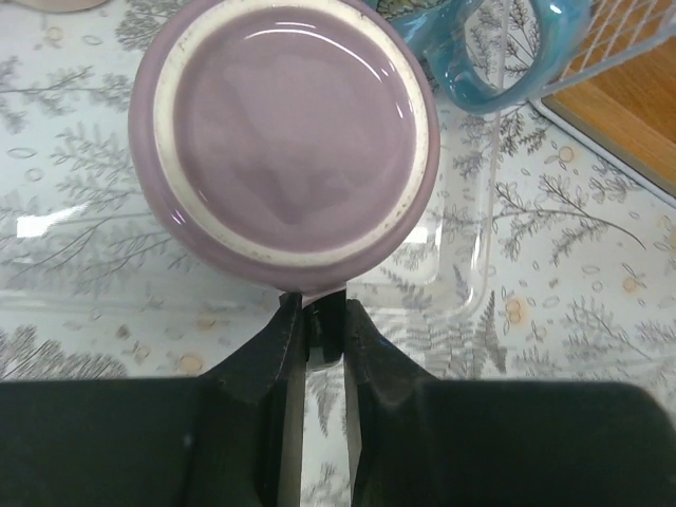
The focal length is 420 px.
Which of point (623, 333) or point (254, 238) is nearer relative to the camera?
point (254, 238)

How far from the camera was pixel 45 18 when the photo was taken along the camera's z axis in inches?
7.59

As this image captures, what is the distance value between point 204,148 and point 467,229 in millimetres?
168

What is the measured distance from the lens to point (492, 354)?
0.786 feet

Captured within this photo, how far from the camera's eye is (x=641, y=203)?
0.811 ft

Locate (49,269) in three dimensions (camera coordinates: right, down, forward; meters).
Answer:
(-0.138, 0.006, 0.201)

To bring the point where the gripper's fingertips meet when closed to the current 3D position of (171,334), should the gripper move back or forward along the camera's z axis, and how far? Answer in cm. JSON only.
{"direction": "forward", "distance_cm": 6.2}

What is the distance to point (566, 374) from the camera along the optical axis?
24.8 centimetres

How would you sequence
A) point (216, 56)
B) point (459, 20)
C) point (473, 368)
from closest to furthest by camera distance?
point (216, 56) → point (459, 20) → point (473, 368)

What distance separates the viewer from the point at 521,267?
238 millimetres

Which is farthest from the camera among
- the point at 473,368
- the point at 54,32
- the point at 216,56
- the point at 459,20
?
the point at 473,368

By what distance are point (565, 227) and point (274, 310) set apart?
0.574 ft

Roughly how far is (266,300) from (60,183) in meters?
0.12

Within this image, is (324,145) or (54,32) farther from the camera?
(54,32)

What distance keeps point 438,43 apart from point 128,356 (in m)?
0.21

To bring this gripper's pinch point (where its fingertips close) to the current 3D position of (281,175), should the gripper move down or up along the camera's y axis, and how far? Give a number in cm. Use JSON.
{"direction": "up", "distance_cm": 3.9}

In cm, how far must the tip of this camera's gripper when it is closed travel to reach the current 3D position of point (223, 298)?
8.4

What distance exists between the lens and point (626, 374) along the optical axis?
0.25 meters

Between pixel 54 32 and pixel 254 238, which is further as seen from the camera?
pixel 54 32

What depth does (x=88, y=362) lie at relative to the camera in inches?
8.14

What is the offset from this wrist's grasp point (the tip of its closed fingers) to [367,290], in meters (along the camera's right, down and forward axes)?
(0.022, 0.000, 0.076)

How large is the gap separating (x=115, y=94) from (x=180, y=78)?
12.6 centimetres

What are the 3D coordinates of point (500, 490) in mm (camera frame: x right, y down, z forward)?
(12, 17, 29)

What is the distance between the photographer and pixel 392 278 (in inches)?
8.94

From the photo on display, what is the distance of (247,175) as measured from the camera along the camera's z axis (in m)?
0.11

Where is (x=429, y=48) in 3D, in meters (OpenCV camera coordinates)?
(0.046, -0.097, 0.191)

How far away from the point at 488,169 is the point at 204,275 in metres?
0.17
